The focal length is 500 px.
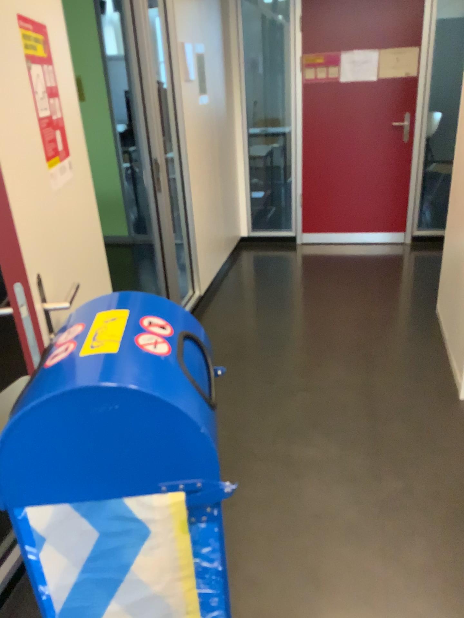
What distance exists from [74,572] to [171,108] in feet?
9.12

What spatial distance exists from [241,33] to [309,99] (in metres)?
0.86

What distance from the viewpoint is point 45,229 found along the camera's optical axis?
122cm

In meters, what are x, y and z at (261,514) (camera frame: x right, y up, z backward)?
(0.11, -0.79, -1.88)

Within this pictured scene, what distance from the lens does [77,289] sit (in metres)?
1.61

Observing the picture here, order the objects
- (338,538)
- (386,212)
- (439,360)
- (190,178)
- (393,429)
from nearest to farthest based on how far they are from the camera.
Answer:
(338,538)
(393,429)
(439,360)
(190,178)
(386,212)

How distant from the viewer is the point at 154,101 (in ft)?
10.1

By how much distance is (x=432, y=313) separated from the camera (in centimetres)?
328

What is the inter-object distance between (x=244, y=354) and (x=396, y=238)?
94.4 inches

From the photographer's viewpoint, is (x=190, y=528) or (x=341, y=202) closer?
(x=190, y=528)

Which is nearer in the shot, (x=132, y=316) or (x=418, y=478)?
(x=132, y=316)

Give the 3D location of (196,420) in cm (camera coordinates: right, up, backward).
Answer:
(-6, -20, -84)

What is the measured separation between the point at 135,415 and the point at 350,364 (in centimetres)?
216

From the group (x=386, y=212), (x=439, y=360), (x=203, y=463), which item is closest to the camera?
(x=203, y=463)

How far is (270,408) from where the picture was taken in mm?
2488

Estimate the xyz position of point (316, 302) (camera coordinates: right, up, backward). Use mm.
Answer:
(612, 3, -3607)

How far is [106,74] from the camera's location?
4672 mm

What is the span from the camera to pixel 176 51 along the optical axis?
3.08 metres

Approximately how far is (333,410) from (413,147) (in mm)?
2792

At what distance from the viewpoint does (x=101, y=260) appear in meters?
1.93

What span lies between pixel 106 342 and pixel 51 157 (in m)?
0.66

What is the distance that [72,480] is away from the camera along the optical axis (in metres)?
0.85

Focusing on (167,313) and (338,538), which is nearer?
(167,313)
